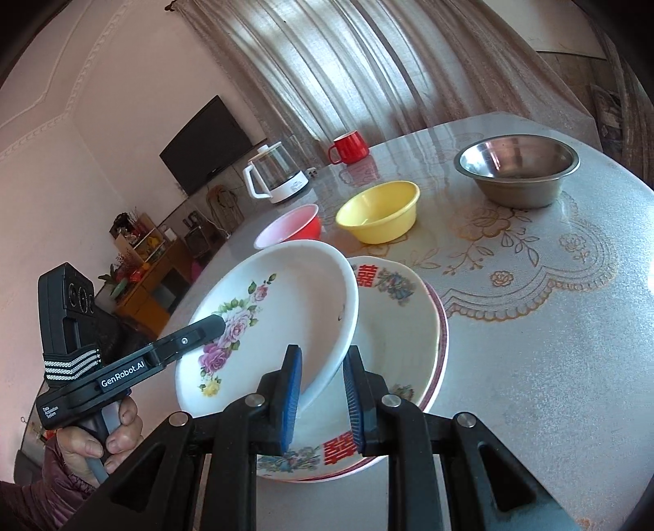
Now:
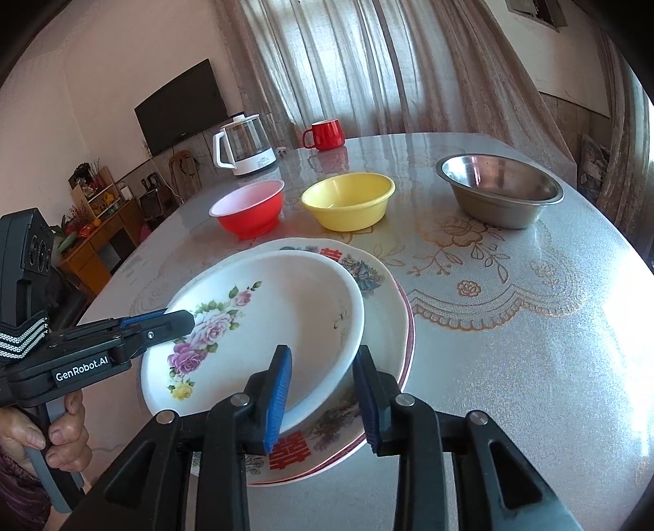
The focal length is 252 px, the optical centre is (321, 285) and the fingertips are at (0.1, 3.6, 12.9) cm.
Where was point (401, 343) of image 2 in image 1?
[432, 344]
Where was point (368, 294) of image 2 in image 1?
[404, 302]
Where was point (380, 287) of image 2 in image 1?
[413, 294]
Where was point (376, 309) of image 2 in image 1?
[412, 315]
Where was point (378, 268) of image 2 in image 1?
[410, 276]
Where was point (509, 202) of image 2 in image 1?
[527, 183]
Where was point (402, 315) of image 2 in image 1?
[432, 317]
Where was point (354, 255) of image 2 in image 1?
[388, 267]
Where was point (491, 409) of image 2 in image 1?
[529, 395]
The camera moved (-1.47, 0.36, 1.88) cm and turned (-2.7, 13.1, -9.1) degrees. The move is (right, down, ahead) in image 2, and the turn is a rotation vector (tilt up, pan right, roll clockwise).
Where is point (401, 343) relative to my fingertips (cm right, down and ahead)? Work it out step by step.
Same point in image 1: (432, 344)
Lens distortion: too large to triangulate
Estimated depth ≈ 12.6 cm
Right of the camera ≈ 4.2 cm
Down from the camera ≈ 3.1 cm
From the fingertips = (right, down, depth) - fingertips = (4.2, 3.1, 12.6) - (0.1, 3.6, 12.9) = (4.1, -0.5, -0.3) cm
Is that point where the fingertips would close? maybe
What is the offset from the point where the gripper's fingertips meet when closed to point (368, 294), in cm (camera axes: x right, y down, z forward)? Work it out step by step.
Same point in image 1: (404, 302)
Lens distortion: too large to triangulate
Estimated depth ≈ 16.5 cm
Right of the camera = (x - centre x) × depth / focal length = (368 - 321) × 16.5 / 252 = 3.1 cm
Down from the camera = (y - centre y) × depth / focal length = (294 - 285) × 16.5 / 252 = 0.6 cm
From the fingertips = (right, down, depth) - fingertips = (3.1, 0.6, 16.5) - (0.1, 3.6, 12.9) = (3.0, -3.0, 3.6) cm
Is that point where the fingertips would close? no
